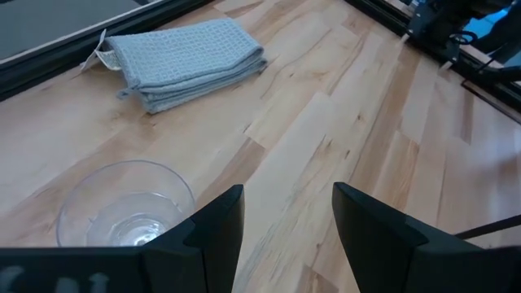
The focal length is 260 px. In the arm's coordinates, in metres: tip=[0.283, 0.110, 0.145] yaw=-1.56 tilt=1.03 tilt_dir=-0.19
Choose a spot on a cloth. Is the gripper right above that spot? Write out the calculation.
Cloth: at (183, 60)
Where the gripper would land: (220, 272)
Gap right in the image ≈ -0.076 m
Gap up in the image ≈ 0.230 m
Image right, in the arm's axes = (cos(yaw), sin(yaw)) = (cos(-1.56), sin(-1.56)) = (0.011, -1.000)
Image up, in the arm's axes = (-sin(yaw), cos(yaw)) = (1.000, 0.011)
Move = gap right · image right + gap up · image up = -0.076 · (0.011, -1.000) + 0.230 · (1.000, 0.011) = (0.229, 0.079) m
Target = tip + move = (0.283, 0.110) + (0.229, 0.079) = (0.512, 0.189) m
Length of the move = √(0.229² + 0.079²) = 0.242 m
Lined up (within 0.02 m)? 0.242 ≥ 0.02, so no
